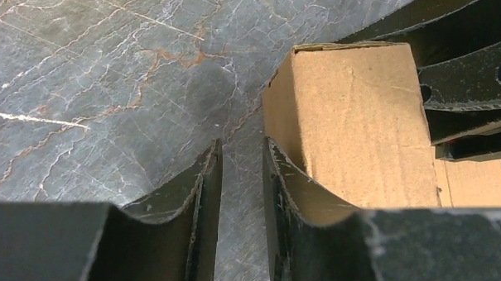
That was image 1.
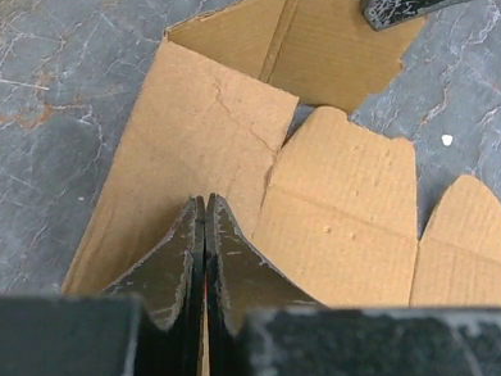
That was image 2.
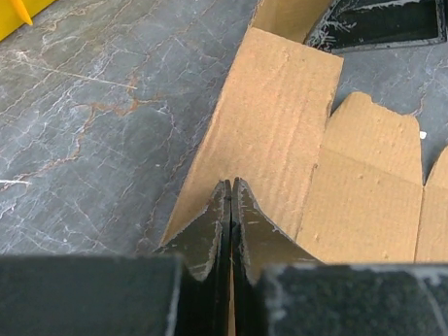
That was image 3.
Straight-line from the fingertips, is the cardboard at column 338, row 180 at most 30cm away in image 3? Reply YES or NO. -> YES
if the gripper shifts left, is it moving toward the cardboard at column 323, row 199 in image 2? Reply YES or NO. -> NO
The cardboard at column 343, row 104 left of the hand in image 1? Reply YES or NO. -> NO
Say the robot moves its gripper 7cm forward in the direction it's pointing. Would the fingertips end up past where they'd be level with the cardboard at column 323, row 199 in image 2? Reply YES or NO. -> YES
